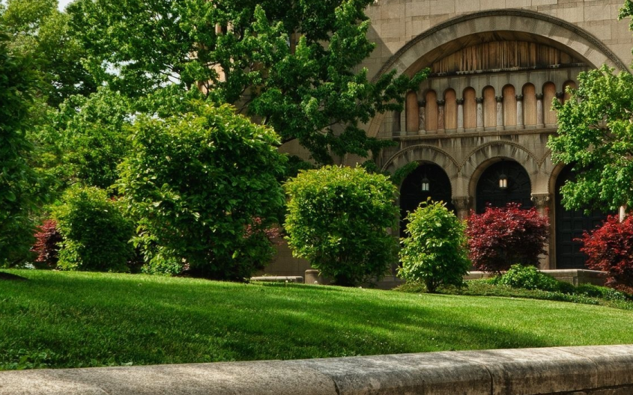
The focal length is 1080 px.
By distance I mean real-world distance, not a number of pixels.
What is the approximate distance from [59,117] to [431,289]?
11.7 m

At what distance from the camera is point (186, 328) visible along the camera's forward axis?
32.1ft

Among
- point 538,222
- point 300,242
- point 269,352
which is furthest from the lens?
point 538,222

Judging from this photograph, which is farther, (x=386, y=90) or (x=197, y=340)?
(x=386, y=90)

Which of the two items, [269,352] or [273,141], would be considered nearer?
[269,352]

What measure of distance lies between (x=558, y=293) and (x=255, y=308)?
508 inches

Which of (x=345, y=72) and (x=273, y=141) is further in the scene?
(x=345, y=72)

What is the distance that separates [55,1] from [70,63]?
15.1 feet

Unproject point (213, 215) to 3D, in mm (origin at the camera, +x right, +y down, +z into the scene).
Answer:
(-1549, 254, 16912)

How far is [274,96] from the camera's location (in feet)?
92.6

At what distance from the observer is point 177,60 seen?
29.6 meters

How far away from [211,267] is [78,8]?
15.9m

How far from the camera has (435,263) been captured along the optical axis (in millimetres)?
21358

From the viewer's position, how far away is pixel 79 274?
15.0 metres

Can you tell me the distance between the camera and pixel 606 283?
2577 centimetres

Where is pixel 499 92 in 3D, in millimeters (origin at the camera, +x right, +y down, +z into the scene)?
(5586, -3209, 32716)

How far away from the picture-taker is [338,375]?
3.99 m

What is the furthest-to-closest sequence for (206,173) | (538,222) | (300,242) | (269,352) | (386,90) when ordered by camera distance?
(386,90) → (538,222) → (300,242) → (206,173) → (269,352)

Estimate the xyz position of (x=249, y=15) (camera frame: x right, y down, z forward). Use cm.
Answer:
(-182, -495, 2943)

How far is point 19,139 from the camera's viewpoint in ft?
41.3

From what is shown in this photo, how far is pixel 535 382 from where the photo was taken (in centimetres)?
487

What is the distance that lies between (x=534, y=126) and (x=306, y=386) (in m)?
29.2

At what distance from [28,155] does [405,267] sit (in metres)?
8.26
